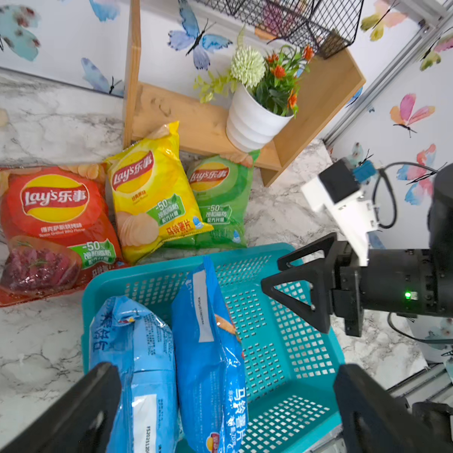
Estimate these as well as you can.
Query: If air were blown at the yellow bag at pixel (156, 206) from the photo's middle outward, which way would the yellow bag at pixel (156, 206) be pushed, left or right?
Result: left
Query: Is the horizontal gap from the yellow bag at pixel (156, 206) to the right edge bigger than half the image width?
Result: yes
